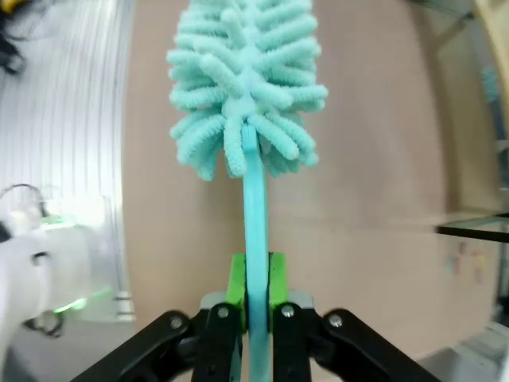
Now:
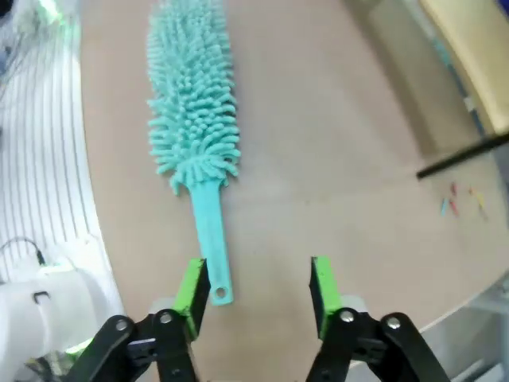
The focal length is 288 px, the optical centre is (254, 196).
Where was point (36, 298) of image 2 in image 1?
[37, 259]
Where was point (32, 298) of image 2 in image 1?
[32, 259]
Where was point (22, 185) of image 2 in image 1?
[37, 124]
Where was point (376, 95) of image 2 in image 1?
[423, 139]
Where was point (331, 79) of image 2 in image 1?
[385, 111]
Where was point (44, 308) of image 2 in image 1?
[42, 269]
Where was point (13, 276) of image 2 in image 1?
[11, 217]
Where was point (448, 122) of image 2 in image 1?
[478, 184]
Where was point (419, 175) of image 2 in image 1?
[437, 229]
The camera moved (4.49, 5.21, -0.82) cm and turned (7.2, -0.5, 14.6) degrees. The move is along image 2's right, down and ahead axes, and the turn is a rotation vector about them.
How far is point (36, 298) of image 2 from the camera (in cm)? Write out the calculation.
Match in image 1: (37, 259)
Lens distortion: too large to triangulate
Depth ≈ 30.0 cm
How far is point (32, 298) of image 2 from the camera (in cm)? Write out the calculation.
Match in image 1: (32, 259)
Lens distortion: too large to triangulate
Depth ≈ 29.1 cm
